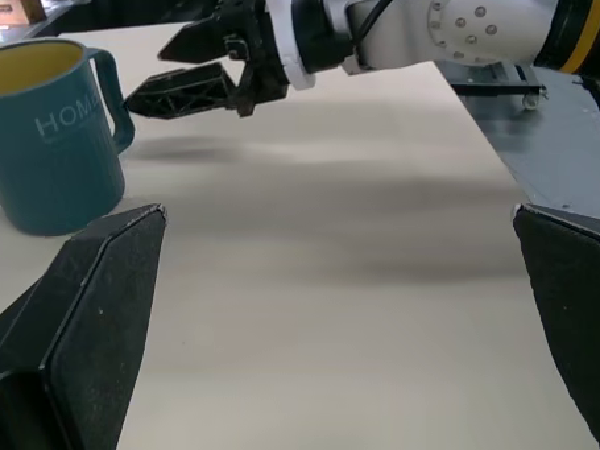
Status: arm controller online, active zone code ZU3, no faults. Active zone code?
ZU3
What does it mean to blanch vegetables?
Boil briefly, then chill in ice water
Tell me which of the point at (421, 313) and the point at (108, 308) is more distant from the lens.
The point at (421, 313) is deeper.
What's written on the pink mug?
The mug is teal rather than pink, and the visible letters on it read "HOM".
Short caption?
Robot gripper beside a mug
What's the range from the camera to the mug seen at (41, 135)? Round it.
It's roughly 28 cm from the lens.
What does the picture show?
Another robot arm's black gripper reaches toward a teal mug on a pale tabletop, framed by the dark fingers of the camera's own gripper.
